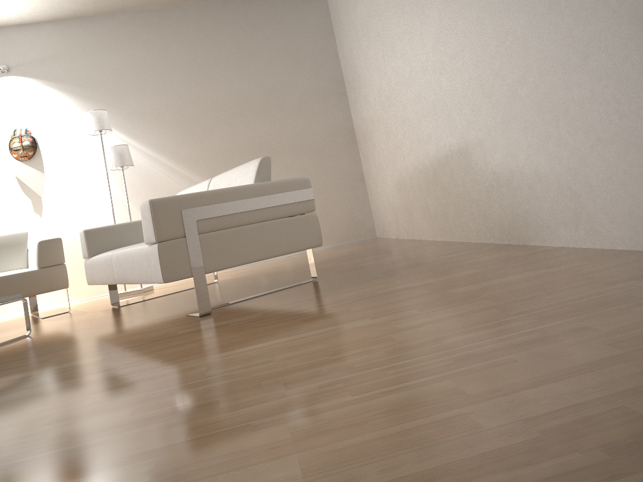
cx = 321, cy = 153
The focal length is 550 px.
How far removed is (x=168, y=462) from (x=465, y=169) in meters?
2.68

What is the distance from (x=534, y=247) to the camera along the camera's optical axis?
2.61 metres

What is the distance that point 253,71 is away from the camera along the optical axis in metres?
5.80

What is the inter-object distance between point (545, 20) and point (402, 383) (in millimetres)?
1743

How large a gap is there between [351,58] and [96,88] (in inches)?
102

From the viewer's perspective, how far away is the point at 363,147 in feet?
18.5

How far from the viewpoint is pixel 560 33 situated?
2.20 m

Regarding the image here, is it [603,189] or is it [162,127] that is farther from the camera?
[162,127]

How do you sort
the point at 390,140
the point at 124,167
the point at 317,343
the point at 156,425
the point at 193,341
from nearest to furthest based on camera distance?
the point at 156,425 → the point at 317,343 → the point at 193,341 → the point at 390,140 → the point at 124,167

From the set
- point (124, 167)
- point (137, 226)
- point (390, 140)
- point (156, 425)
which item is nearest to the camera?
point (156, 425)

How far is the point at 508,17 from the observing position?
8.36 ft

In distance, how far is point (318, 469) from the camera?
0.78 meters

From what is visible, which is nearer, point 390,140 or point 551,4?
point 551,4

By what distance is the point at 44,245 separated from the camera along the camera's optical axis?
4.14 meters

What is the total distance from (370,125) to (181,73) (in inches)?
80.9

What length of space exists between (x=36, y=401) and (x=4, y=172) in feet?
14.5

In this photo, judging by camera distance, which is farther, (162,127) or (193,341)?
(162,127)

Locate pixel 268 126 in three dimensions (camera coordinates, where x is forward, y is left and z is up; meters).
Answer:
(5.74, 0.55, 0.28)

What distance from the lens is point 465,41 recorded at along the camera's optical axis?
3013 mm

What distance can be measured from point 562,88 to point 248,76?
157 inches

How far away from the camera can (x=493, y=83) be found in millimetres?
2798

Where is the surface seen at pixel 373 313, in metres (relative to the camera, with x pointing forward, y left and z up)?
(1.81, -0.17, -0.53)

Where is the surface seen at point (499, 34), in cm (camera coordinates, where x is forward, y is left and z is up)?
(266, -86, 57)
